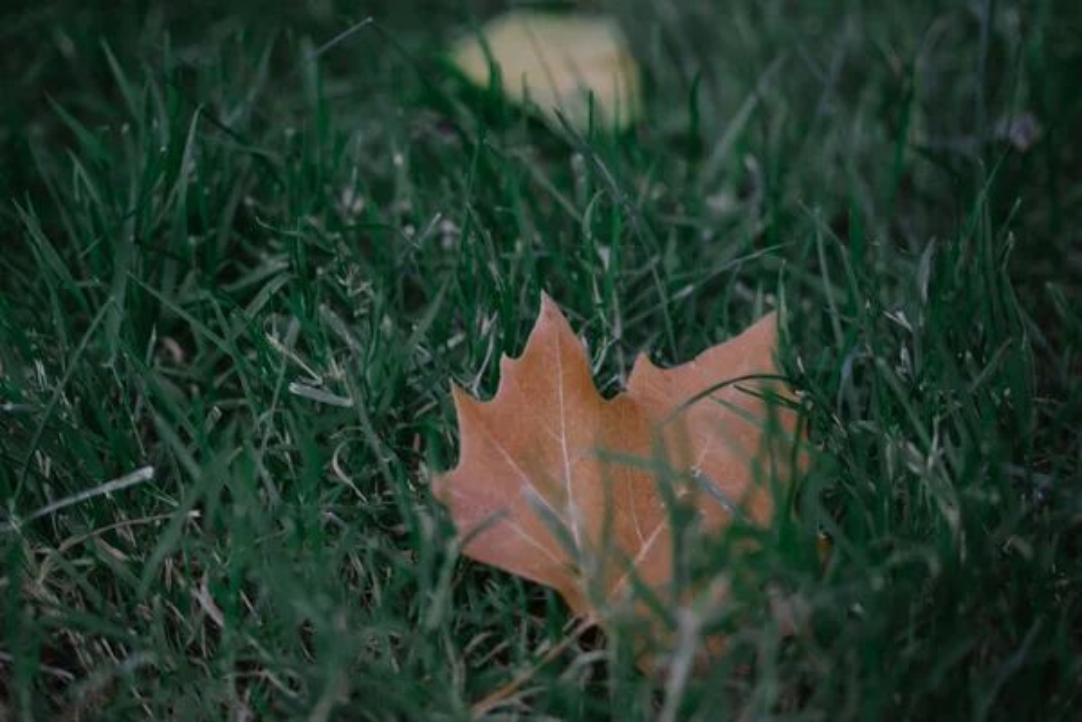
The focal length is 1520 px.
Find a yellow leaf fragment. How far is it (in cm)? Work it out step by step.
Location: (558, 65)
Endpoints: (460, 40), (641, 91)
Size in the image = √((641 - 460)² + (91 - 40)²) = 188 px
Physical size ≈ 8.6 cm
Distance from the camera = focal length · physical size / size in the image = 1520 · 8.6 / 188 = 69.5 cm
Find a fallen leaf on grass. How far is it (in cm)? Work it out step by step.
Location: (596, 495)
Endpoints: (451, 513), (794, 412)
Size in the image = √((794 - 451)² + (513 - 412)²) = 358 px
Physical size ≈ 10.8 cm
Distance from the camera = focal length · physical size / size in the image = 1520 · 10.8 / 358 = 45.9 cm
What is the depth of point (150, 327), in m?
0.528
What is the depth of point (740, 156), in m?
0.613
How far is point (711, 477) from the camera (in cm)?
46.7
